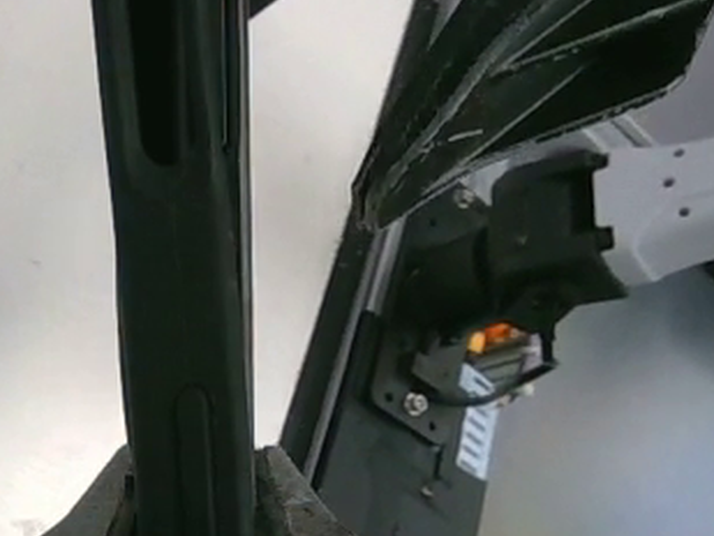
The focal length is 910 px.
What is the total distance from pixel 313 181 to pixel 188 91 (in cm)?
51.1

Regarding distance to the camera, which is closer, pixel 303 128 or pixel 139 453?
pixel 139 453

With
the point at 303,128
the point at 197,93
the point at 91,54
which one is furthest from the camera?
the point at 303,128

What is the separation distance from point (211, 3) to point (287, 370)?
0.457 m

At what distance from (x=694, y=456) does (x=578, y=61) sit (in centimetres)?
65.2

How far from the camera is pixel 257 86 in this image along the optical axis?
1.910ft

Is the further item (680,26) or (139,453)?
(680,26)

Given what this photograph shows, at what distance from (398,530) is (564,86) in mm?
384

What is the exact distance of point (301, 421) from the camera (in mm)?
527

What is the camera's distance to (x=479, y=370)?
63.2 cm

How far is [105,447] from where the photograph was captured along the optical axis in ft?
1.413

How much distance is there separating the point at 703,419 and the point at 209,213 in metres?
0.809

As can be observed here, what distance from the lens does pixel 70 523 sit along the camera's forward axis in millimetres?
101

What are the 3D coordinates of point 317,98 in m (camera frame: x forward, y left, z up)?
(0.618, 0.028, 0.112)

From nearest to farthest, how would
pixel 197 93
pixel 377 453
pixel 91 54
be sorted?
pixel 197 93, pixel 91 54, pixel 377 453

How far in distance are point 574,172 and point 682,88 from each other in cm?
33.5

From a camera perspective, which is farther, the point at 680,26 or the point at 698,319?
the point at 698,319

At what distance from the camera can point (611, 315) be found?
77.1 centimetres

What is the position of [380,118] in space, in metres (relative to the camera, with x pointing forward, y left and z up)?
(0.653, -0.014, 0.103)

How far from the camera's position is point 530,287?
0.531 meters

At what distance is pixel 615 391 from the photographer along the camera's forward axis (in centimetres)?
74.3

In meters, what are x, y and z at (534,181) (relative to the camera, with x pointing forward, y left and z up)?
(0.542, -0.098, 0.048)

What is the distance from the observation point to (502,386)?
62.7cm
